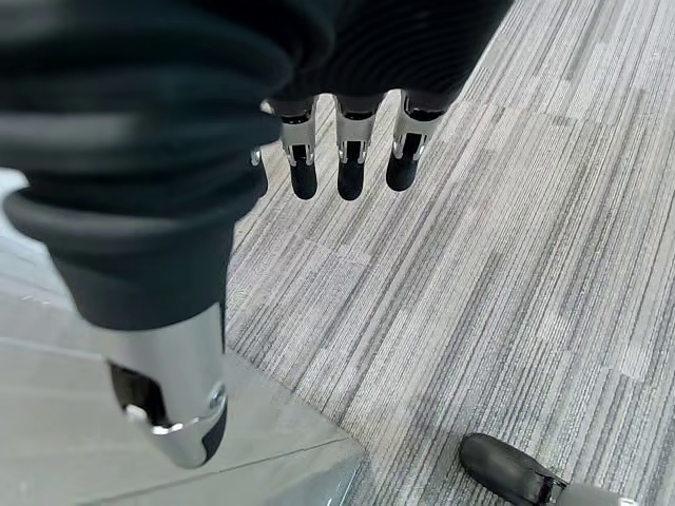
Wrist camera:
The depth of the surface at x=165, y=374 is 7.1 centimetres.
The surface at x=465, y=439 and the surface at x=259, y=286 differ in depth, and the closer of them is the surface at x=465, y=439.
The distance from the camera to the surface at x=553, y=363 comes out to 50.3 centimetres.
